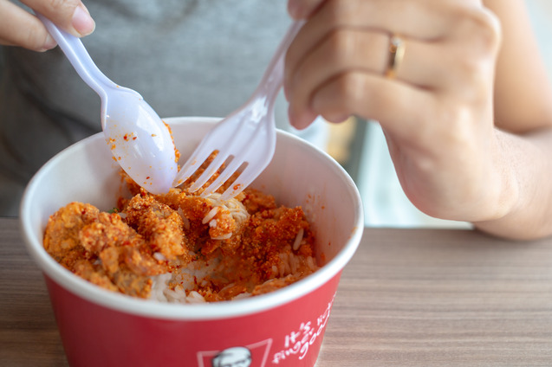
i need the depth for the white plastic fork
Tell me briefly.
35.9 centimetres.
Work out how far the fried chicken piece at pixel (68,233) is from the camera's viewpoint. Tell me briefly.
Estimated at 33.2 centimetres.
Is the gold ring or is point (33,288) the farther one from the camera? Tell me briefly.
Point (33,288) lies farther out.
